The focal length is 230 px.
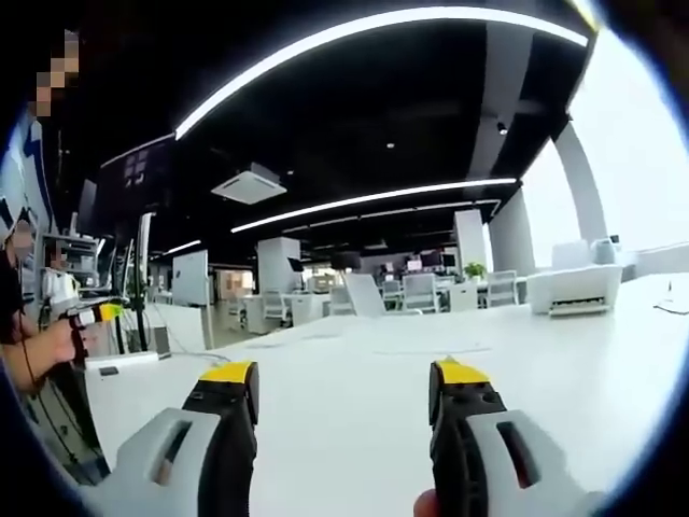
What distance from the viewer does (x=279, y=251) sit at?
5393mm

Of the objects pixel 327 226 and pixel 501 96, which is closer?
pixel 501 96

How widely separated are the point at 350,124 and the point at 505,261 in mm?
4788

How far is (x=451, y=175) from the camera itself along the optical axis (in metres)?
3.541

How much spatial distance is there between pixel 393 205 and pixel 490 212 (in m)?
2.886

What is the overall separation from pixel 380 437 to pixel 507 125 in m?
3.400

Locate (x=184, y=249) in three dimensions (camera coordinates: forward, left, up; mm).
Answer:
(4580, 3897, 299)

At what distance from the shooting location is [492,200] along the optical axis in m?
4.559

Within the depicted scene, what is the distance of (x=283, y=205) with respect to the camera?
4.539 metres

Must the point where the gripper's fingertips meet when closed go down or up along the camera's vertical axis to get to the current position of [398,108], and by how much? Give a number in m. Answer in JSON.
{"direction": "up", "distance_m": 1.751}

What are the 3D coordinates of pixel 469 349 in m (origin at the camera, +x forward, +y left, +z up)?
(0.458, -0.305, -0.212)

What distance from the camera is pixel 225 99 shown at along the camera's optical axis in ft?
4.649

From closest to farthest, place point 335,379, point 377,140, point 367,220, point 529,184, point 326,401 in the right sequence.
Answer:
1. point 326,401
2. point 335,379
3. point 377,140
4. point 529,184
5. point 367,220

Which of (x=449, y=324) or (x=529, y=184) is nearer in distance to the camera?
(x=449, y=324)

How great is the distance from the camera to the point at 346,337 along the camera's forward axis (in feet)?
2.432

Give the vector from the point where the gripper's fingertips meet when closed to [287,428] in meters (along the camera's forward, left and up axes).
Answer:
(0.094, 0.081, -0.152)

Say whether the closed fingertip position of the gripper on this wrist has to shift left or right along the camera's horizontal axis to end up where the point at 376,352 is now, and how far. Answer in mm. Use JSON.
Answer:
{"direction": "right", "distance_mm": 73}

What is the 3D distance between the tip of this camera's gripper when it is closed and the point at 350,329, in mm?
788

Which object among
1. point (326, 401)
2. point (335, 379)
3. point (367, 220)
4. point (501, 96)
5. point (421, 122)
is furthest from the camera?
point (367, 220)

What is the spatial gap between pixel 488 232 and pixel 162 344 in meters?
7.347

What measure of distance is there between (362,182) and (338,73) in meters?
2.358

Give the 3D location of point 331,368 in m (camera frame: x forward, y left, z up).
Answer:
(0.449, 0.027, -0.230)

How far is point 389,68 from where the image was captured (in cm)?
147.7

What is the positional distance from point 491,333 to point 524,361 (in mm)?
253

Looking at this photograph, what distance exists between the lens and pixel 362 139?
2.655 metres

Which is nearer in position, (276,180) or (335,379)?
(335,379)

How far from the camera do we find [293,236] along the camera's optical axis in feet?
18.468
